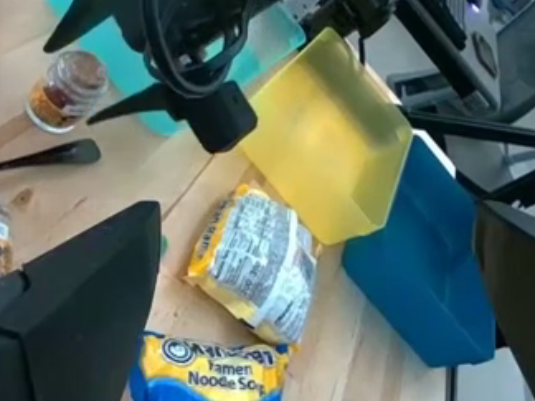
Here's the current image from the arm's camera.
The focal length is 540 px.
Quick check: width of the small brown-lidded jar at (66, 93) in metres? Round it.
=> 0.04
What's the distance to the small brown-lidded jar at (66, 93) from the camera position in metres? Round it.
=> 0.36
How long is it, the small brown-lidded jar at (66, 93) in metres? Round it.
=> 0.07
